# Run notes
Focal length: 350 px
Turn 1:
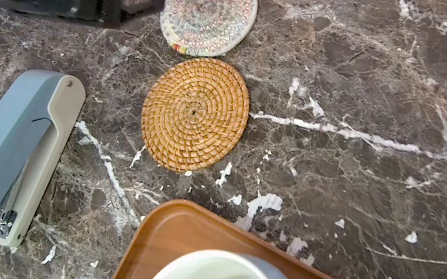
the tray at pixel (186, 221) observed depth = 0.304 m
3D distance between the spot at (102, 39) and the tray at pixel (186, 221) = 0.221 m
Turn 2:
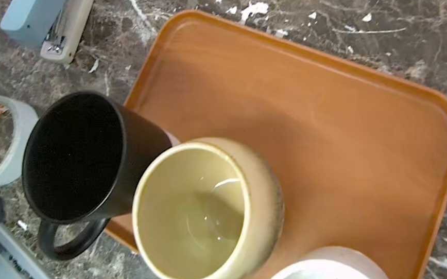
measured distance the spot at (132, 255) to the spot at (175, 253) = 0.111 m
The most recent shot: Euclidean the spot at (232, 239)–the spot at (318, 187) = 0.084 m
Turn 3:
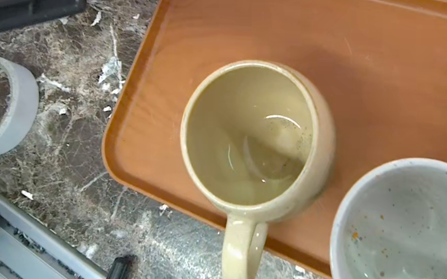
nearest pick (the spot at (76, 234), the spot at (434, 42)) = the spot at (434, 42)
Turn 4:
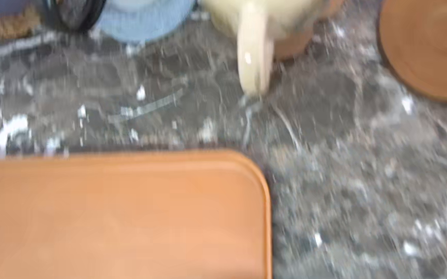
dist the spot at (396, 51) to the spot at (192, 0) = 0.173 m
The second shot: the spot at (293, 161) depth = 0.304 m
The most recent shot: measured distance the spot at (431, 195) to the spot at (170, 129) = 0.209 m
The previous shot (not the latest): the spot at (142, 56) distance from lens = 0.339 m
